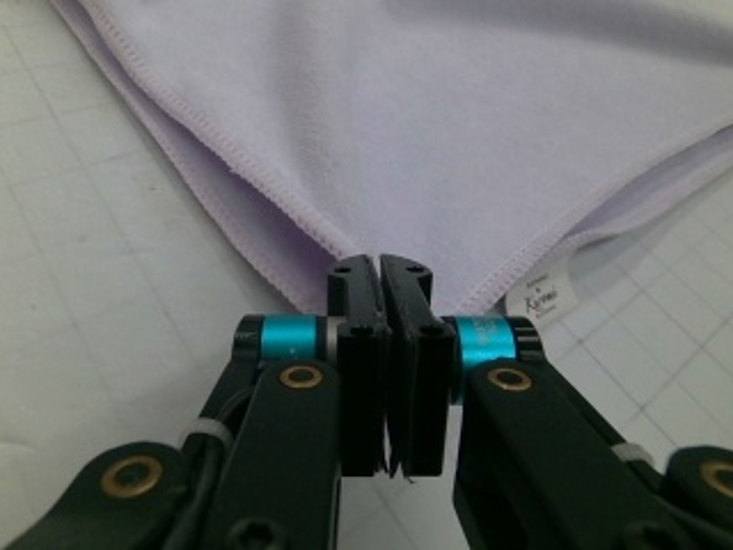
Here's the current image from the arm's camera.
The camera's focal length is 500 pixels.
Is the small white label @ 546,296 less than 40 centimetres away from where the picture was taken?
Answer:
Yep
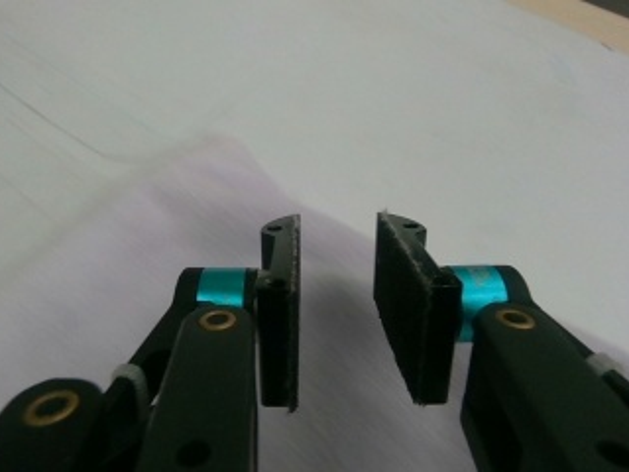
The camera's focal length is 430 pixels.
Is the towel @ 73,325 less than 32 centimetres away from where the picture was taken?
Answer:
Yep
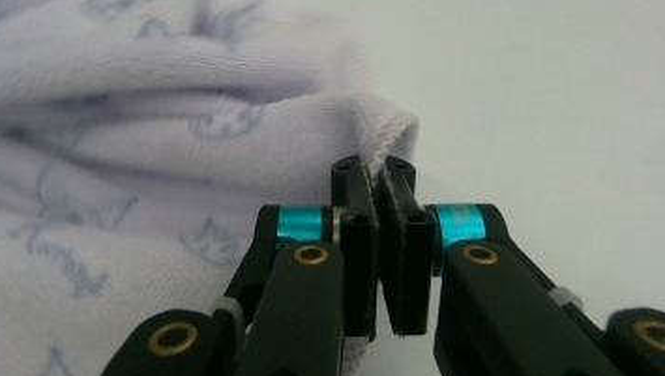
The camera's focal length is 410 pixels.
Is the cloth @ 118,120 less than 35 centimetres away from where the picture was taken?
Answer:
Yep
